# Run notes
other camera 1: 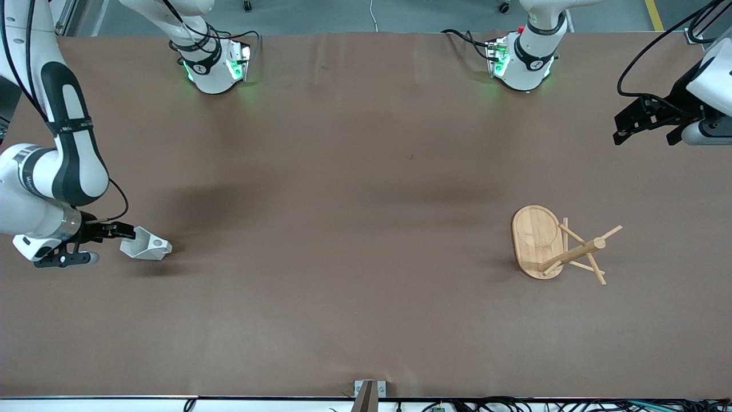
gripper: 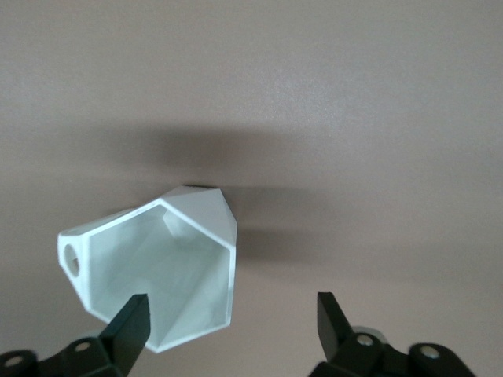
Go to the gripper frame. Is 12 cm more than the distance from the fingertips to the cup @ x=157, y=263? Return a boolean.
true
